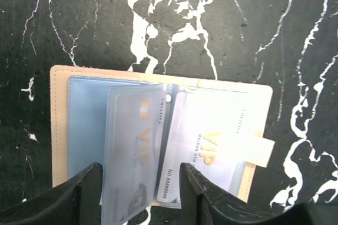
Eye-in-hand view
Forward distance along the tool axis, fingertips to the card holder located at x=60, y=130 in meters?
0.039

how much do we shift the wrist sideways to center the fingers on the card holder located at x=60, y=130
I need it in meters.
left 0.057

